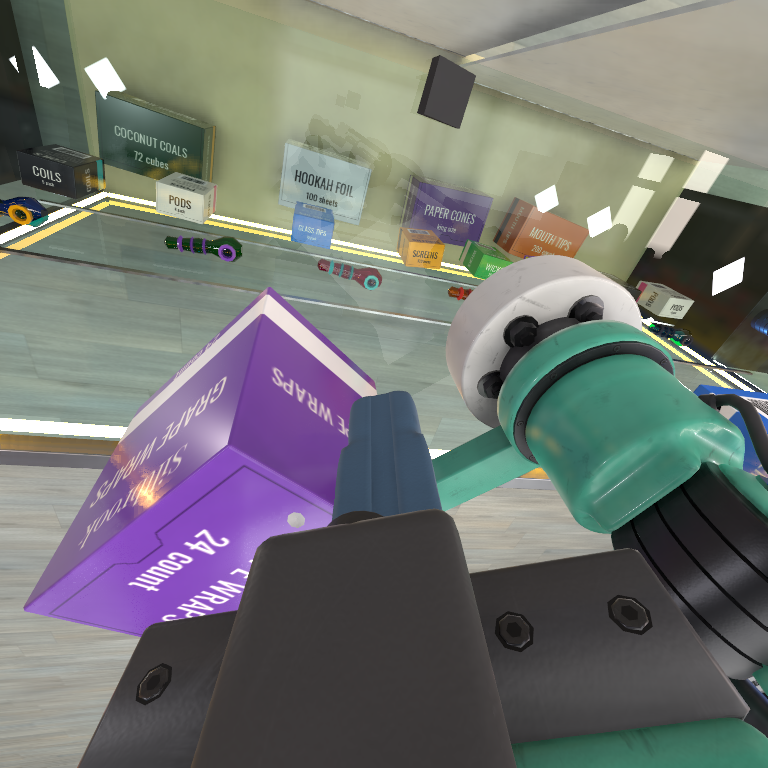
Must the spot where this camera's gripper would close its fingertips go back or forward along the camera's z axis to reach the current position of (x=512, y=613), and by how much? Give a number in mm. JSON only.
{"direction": "back", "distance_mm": 77}

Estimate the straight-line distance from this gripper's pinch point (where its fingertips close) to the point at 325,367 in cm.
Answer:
14.5

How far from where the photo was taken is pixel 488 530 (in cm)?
240.9

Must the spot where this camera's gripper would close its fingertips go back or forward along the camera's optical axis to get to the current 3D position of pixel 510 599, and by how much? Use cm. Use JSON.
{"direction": "back", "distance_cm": 7.5}

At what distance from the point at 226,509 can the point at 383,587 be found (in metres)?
0.150

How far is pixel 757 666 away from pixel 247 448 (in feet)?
0.706

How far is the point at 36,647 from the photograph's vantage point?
2468mm

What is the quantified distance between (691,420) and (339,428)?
0.583ft

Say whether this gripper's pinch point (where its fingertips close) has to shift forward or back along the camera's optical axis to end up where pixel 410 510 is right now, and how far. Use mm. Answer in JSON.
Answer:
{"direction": "back", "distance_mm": 49}

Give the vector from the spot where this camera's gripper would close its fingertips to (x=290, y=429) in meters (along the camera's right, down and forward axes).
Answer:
(-0.046, 0.012, 0.057)

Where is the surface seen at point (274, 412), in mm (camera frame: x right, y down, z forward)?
(-53, 14, 182)

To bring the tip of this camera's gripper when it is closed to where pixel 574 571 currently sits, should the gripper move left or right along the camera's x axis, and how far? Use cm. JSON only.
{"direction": "right", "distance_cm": 2.6}

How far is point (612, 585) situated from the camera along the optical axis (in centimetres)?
5.1

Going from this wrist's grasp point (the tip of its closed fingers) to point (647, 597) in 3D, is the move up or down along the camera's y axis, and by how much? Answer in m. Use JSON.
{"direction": "down", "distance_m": 0.017}

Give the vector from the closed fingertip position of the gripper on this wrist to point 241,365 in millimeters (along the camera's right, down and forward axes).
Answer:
(-74, -20, 69)

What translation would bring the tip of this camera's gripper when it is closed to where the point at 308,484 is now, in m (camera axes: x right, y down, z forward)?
(-0.034, 0.035, 0.043)

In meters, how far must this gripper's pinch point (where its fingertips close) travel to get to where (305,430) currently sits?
0.080

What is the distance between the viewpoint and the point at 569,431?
0.681 feet

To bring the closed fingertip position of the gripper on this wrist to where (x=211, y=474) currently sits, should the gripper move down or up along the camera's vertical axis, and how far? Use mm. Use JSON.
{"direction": "down", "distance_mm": 26}

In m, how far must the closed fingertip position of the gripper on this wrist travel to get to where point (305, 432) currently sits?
0.079
